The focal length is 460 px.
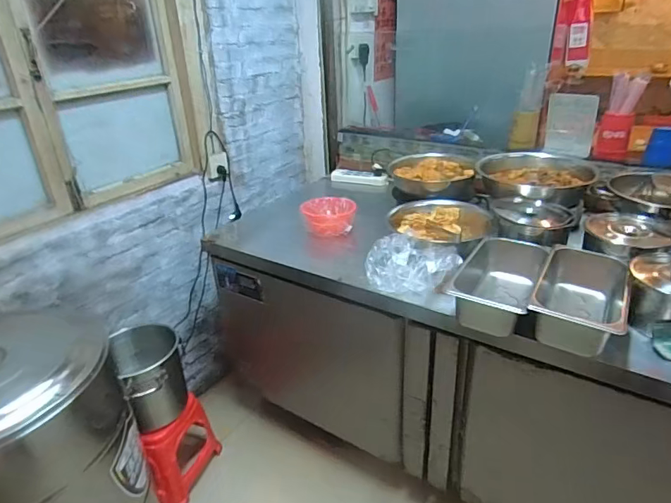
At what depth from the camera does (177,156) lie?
1.709m

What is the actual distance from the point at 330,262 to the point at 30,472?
3.000 feet

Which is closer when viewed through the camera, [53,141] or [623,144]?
[53,141]

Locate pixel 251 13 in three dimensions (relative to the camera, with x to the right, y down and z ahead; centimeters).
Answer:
(-32.9, -92.9, 180.6)

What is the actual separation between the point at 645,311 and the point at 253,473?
51.10 inches

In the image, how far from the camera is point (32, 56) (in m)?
1.257

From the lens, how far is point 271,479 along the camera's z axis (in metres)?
1.580

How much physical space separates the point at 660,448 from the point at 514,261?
20.05 inches

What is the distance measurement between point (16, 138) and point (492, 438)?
1.665 m

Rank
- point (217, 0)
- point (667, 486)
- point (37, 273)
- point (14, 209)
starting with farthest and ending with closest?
point (217, 0)
point (14, 209)
point (37, 273)
point (667, 486)

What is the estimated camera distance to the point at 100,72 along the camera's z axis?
1.456 metres

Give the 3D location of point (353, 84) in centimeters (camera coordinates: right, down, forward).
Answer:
(8.3, -76.8, 212.3)

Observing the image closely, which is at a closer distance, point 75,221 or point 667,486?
point 667,486

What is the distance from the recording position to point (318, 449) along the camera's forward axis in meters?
1.707

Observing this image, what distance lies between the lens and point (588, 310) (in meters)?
1.067

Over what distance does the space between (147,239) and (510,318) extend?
1.168 metres

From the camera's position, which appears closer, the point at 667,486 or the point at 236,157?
the point at 667,486

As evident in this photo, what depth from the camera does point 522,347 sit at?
1016 mm

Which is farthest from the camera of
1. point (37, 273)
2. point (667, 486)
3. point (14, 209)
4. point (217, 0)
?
point (217, 0)

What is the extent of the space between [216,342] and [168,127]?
88.3cm

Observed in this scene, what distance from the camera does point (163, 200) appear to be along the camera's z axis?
62.86 inches

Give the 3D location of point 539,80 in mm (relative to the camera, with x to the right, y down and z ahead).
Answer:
(716, -600, 1623)

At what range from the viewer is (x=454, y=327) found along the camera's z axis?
1089 millimetres
